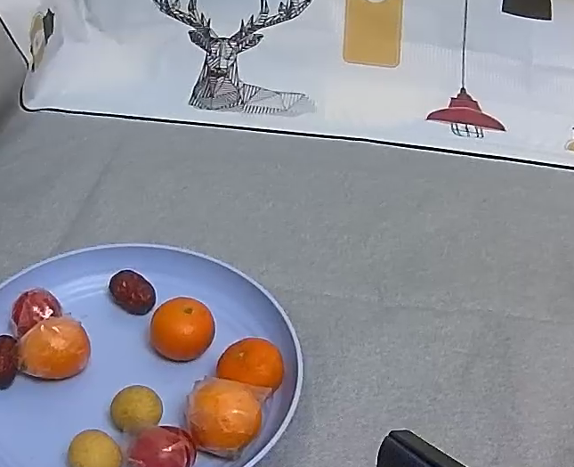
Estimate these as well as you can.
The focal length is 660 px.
Operator: Which is more close to camera, the spot at <499, 5> or the spot at <34, 191>?
Robot: The spot at <34, 191> is the nearer one.
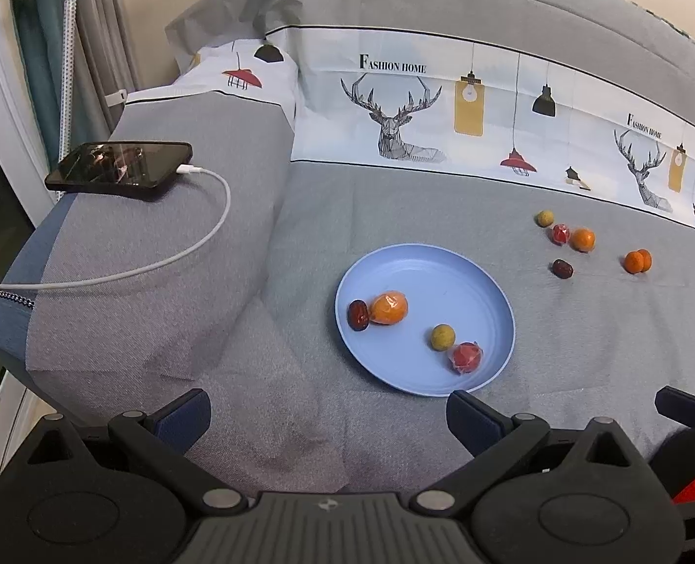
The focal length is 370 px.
Operator: Which is more close to camera, the spot at <549, 160> or the spot at <358, 262>?
Robot: The spot at <358, 262> is the nearer one.
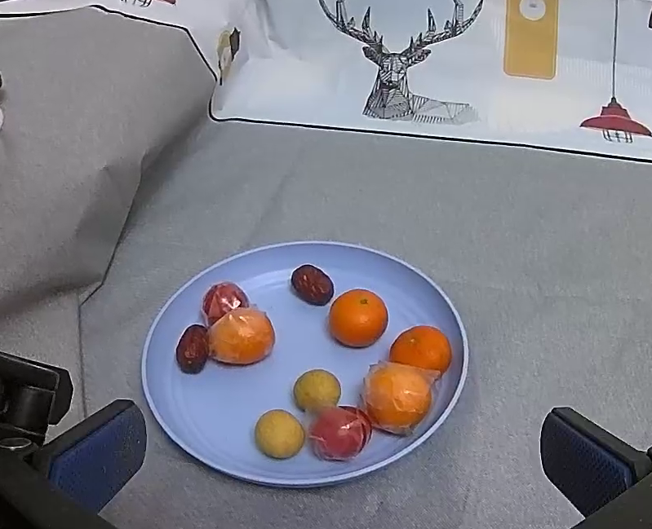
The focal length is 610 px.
Operator: Which is more close to camera, the spot at <639, 293> or the spot at <583, 52>?
Robot: The spot at <639, 293> is the nearer one.
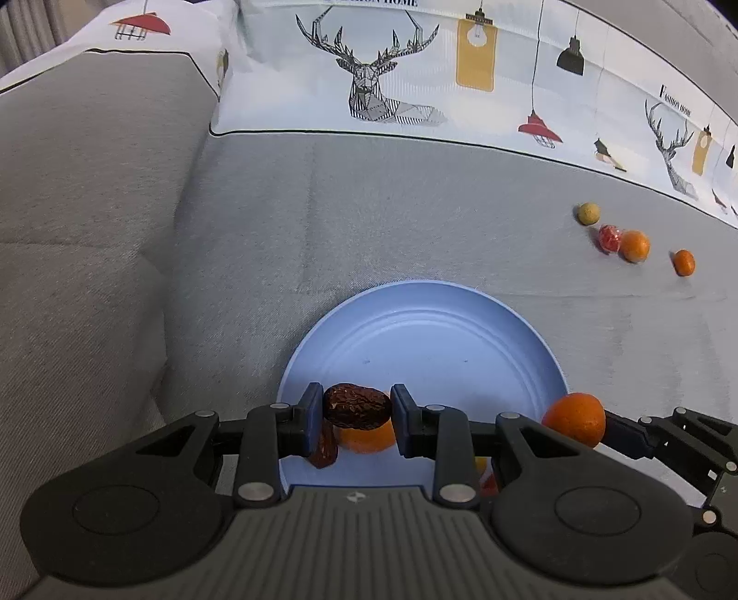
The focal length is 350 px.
Operator: Which is more close to camera, the spot at <640, 234> or the spot at <86, 419>?
Robot: The spot at <86, 419> is the nearer one.
